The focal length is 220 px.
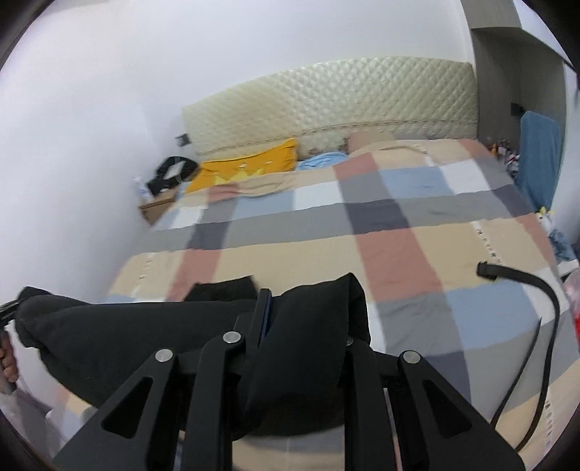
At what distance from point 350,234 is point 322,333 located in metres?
0.583

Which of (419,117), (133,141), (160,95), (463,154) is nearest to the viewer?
(463,154)

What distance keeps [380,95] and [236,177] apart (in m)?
0.832

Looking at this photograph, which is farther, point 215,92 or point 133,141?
point 133,141

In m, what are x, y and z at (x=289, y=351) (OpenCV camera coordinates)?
(0.001, 0.040, 0.072)

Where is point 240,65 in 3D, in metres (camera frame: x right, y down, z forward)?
(-0.266, -0.989, 0.974)

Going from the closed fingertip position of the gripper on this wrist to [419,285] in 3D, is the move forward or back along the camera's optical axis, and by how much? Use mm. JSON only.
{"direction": "forward", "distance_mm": 317}

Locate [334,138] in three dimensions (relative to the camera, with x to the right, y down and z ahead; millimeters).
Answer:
(245, -527, 1075)

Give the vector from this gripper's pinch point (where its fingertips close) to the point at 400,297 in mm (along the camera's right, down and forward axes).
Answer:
(250, 94, 310)

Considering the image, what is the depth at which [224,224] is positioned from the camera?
860 millimetres

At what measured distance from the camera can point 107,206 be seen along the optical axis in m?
1.110

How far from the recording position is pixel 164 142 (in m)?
1.447

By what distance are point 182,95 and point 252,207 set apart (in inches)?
40.75

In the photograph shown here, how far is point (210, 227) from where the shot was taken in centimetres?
87.1

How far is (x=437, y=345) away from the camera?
1.076 feet

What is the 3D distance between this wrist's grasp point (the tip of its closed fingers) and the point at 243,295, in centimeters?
40.9

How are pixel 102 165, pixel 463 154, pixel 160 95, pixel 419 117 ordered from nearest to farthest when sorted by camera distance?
pixel 463 154, pixel 419 117, pixel 102 165, pixel 160 95

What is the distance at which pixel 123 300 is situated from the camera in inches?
26.32

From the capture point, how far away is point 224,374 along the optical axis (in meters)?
0.062

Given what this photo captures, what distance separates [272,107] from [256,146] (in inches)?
9.90

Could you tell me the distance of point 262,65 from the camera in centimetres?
95.5

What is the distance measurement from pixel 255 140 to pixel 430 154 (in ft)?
3.012

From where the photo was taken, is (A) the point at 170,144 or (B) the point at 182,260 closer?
(B) the point at 182,260

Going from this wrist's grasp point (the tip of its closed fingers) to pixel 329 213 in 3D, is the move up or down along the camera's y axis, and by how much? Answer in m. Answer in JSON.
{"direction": "up", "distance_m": 0.120}

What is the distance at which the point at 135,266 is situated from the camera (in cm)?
81.2

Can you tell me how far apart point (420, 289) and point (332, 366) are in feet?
1.554

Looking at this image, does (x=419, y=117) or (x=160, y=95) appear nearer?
(x=419, y=117)
